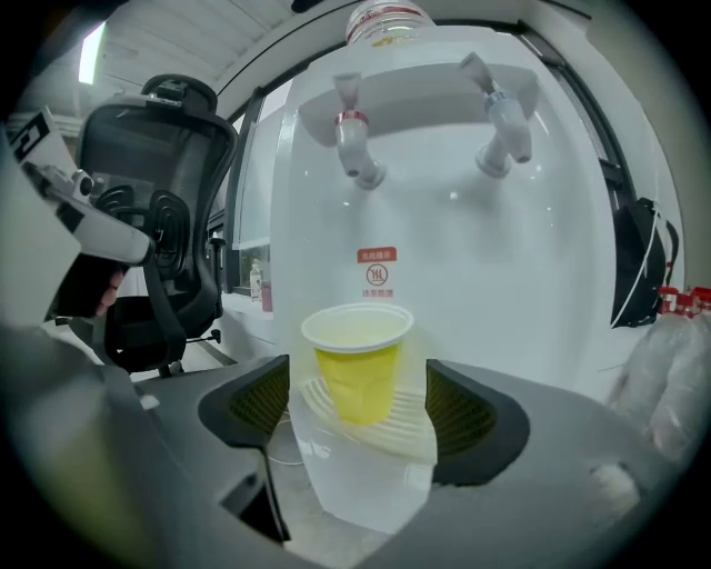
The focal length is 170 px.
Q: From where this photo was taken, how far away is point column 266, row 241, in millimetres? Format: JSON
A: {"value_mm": 1048}
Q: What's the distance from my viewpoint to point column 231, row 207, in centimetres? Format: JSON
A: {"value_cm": 114.4}
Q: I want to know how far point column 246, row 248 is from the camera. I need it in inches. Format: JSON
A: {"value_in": 46.2}
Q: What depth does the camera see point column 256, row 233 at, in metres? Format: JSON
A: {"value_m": 1.092}
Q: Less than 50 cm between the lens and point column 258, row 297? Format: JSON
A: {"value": false}
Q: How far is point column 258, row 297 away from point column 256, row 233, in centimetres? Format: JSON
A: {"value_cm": 47.6}
